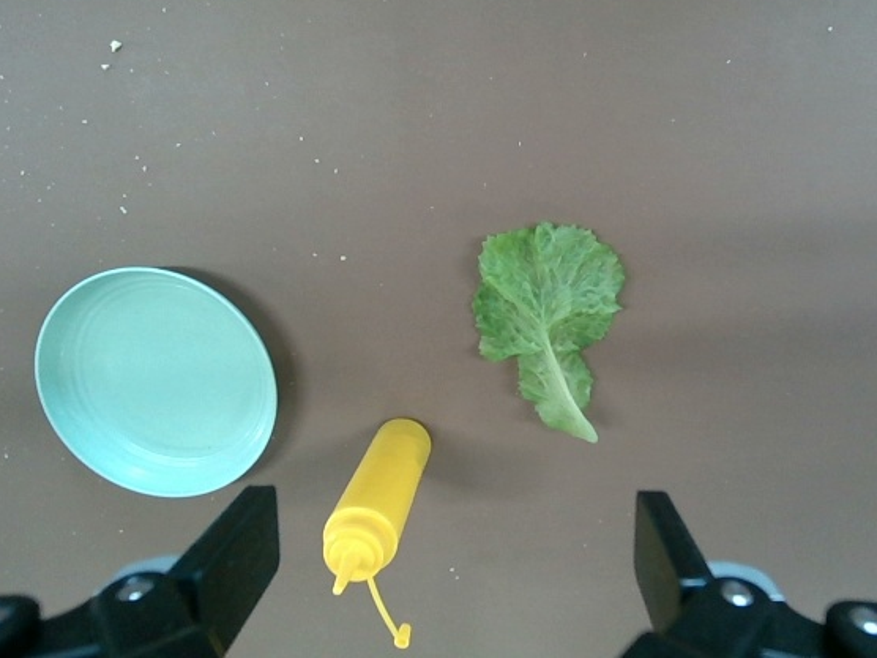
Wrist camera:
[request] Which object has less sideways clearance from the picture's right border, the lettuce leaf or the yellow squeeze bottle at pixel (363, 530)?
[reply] the lettuce leaf
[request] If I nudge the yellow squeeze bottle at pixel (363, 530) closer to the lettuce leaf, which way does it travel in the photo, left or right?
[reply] right
